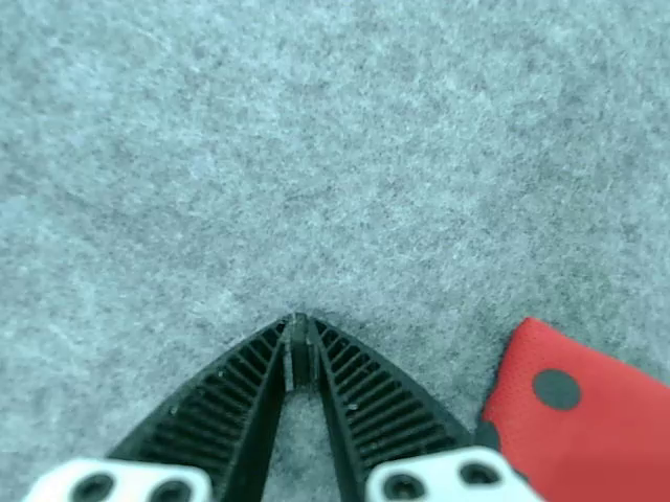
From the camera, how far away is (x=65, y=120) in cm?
11.6

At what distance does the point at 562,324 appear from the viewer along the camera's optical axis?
0.430 feet

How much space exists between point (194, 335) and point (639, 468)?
0.11 m

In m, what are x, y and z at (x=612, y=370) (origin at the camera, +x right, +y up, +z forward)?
(0.069, -0.030, 0.114)

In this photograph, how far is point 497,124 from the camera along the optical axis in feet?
0.42

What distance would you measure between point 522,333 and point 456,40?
0.260 feet

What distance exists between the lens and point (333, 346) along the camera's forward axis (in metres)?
0.11

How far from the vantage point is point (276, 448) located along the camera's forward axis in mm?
121

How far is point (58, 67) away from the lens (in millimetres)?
116

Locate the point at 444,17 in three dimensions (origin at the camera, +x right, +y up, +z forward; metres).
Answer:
(0.032, 0.061, 0.128)

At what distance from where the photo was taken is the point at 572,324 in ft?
0.43

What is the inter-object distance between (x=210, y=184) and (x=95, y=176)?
2.7 centimetres

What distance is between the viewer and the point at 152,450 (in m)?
0.08

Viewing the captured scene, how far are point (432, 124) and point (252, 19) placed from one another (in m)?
0.05

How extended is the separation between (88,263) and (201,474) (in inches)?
2.55

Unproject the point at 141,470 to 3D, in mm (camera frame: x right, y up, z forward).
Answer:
(-28, -35, 75)

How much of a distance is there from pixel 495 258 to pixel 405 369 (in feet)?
0.13

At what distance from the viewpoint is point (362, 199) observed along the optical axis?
0.410 ft
